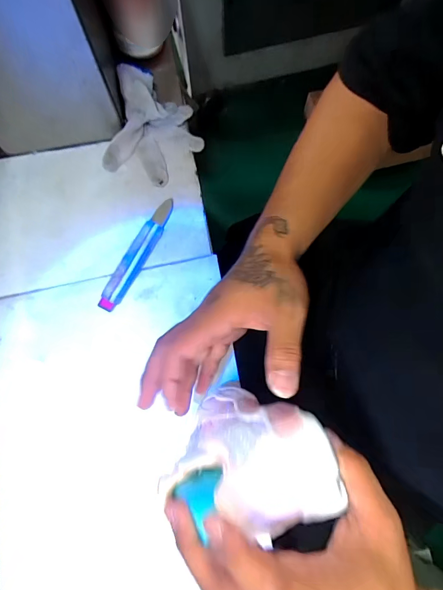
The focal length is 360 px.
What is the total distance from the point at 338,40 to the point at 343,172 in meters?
1.130

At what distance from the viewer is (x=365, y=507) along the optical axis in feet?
0.775

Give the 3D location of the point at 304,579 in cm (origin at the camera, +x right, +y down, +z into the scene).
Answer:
(4.4, 15.0, 19.3)

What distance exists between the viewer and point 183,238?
1.573 ft

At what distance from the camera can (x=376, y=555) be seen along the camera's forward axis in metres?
0.223

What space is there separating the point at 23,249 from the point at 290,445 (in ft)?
1.357

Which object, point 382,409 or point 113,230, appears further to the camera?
point 113,230

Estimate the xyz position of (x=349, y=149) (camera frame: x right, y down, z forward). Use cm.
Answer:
(11.7, -13.3, 32.9)

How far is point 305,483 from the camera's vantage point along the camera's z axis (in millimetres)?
237

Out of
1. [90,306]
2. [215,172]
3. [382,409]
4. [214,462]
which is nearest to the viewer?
[214,462]

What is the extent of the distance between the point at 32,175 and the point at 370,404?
50.1 centimetres

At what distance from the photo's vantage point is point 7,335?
455 millimetres

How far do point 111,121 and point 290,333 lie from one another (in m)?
0.387

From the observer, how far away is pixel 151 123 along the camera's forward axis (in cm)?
50.8

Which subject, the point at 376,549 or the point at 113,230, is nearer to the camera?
the point at 376,549

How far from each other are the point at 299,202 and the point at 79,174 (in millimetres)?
324

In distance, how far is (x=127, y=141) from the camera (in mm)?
492

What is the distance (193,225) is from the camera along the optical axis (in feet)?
1.587

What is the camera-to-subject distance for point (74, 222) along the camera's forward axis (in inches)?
19.24

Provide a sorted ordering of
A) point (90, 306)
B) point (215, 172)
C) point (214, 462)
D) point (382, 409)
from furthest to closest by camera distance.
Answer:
point (215, 172) > point (90, 306) > point (382, 409) > point (214, 462)

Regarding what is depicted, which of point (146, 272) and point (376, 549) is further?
point (146, 272)

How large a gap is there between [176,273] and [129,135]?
19.8 cm

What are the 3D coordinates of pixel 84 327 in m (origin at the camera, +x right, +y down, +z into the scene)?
(-0.174, 0.041, 0.466)
